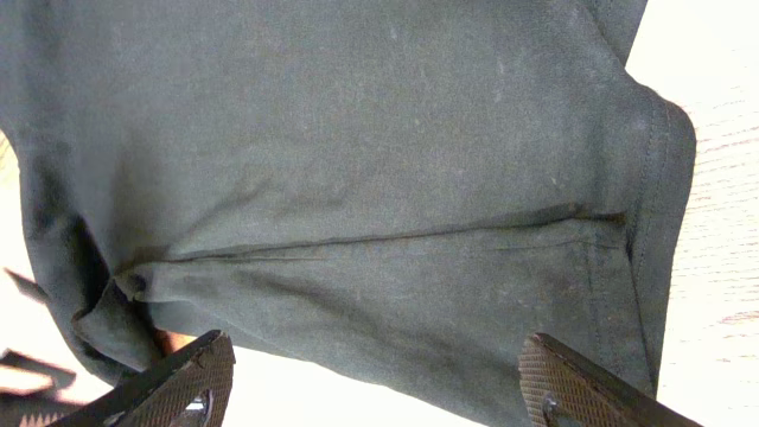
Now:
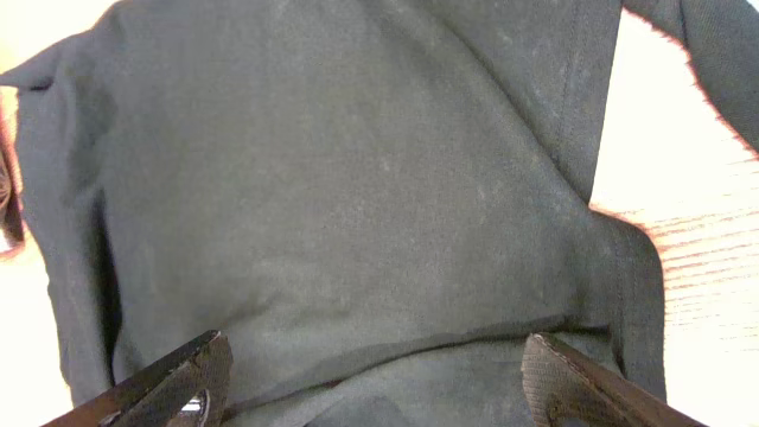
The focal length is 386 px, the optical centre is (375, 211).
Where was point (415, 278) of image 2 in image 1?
[417, 162]
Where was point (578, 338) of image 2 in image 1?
[589, 225]
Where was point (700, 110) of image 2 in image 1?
out of view
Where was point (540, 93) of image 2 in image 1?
out of view
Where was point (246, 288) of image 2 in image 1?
[231, 177]
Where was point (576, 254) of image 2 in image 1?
[601, 134]
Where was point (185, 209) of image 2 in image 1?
[164, 88]
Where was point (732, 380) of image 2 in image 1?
[746, 268]
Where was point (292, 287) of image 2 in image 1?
[281, 174]
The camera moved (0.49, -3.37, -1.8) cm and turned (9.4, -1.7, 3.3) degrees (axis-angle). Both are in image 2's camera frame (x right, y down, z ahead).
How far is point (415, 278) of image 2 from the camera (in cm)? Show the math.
Same point in image 1: (417, 162)
Lens distortion: small
Corrected for the turn = (417, 162) rotated by (-9.4, 1.7, -3.3) degrees = (427, 223)
Disparity in y = 223 - 278 = -55 px
Pixels from centre = 223 - 211 = 12 px
Depth = (focal length * move down - pixels from centre * move ahead) / disparity = (386 * (-3.37) - 12 * (-1.8)) / (-55) = (-1300.82 - (-21.6)) / (-55) = -1279.22 / (-55) = 23.3 cm
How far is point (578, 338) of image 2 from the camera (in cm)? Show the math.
Same point in image 1: (589, 225)
Lens distortion: small
Corrected for the turn = (589, 225) rotated by (-9.4, 1.7, -3.3) degrees = (610, 277)
Disparity in y = 277 - 338 = -61 px
Pixels from centre = 277 - 211 = 66 px
Depth = (focal length * move down - pixels from centre * move ahead) / disparity = (386 * (-3.37) - 66 * (-1.8)) / (-61) = (-1300.82 - (-118.8)) / (-61) = -1182.02 / (-61) = 19.4 cm
